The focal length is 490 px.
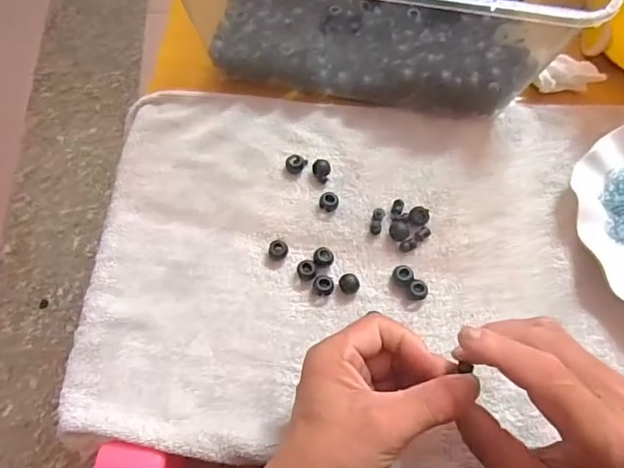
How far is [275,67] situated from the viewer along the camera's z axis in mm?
440

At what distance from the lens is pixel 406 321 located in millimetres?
371

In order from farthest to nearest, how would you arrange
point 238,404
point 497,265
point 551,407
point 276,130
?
point 276,130 → point 497,265 → point 238,404 → point 551,407

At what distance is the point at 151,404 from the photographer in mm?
339

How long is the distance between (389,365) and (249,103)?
0.26 meters

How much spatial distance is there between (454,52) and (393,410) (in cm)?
29.9

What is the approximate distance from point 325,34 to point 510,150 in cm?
19.8

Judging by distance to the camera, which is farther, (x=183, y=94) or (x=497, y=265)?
(x=183, y=94)

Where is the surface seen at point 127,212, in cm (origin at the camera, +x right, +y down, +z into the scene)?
(-15.3, -1.8, 39.4)

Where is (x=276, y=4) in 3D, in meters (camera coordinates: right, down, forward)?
(-0.035, -0.221, 0.470)

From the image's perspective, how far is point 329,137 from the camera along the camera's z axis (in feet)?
1.41

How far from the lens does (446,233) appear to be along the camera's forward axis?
0.40m

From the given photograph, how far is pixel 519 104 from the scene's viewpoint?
0.45 metres

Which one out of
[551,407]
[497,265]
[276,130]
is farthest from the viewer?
[276,130]

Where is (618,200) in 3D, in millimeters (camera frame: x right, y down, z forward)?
(231, -25, 394)

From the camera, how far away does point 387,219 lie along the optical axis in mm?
398

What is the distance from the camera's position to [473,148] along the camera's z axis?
428mm

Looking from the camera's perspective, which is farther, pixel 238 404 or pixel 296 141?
pixel 296 141

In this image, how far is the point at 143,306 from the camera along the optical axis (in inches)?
14.49

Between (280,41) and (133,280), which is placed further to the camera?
(280,41)

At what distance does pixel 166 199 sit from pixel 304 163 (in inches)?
4.75

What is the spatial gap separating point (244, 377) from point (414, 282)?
14.2 cm

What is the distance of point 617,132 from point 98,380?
447 millimetres
